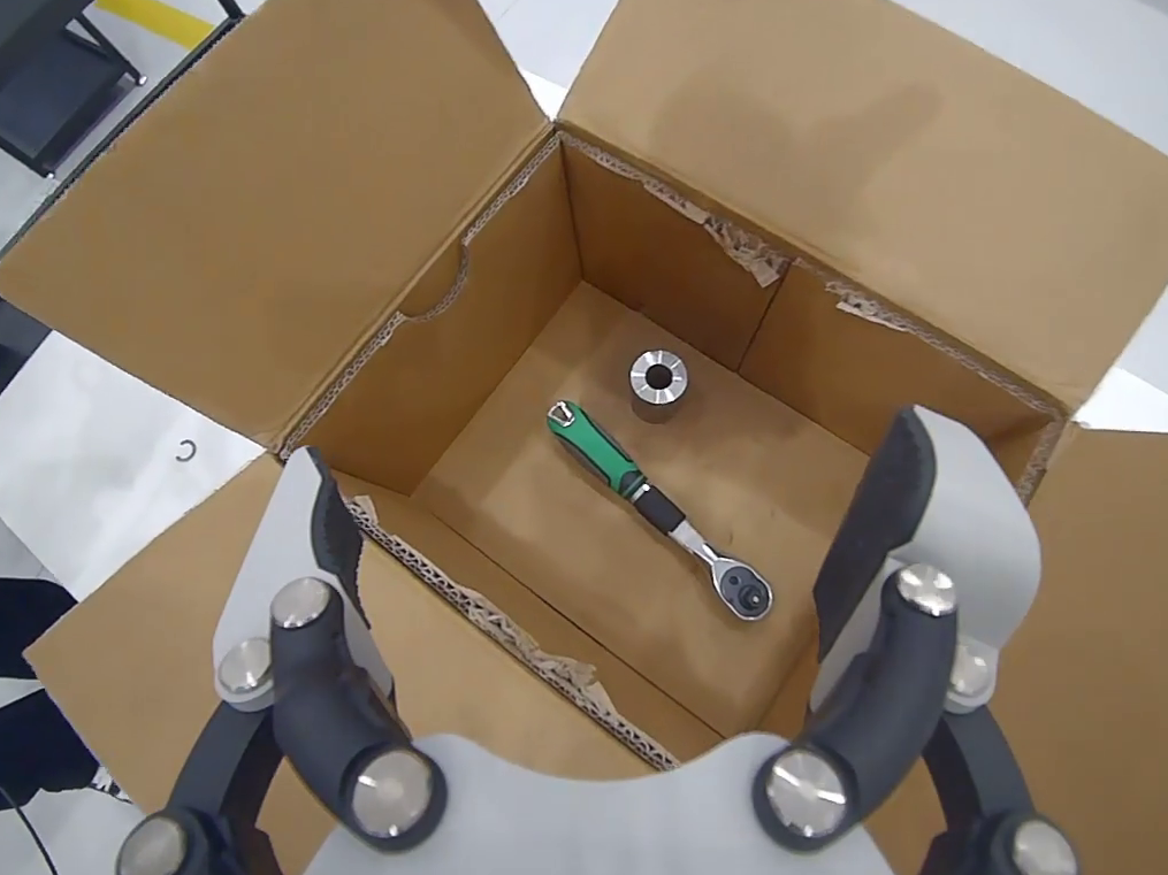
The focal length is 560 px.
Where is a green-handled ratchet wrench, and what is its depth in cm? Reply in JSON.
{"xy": [651, 507], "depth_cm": 38.3}
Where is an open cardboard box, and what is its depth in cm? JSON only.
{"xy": [895, 162], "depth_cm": 26.4}
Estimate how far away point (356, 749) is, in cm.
6.8
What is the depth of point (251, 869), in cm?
7.1
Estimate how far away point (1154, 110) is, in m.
1.26
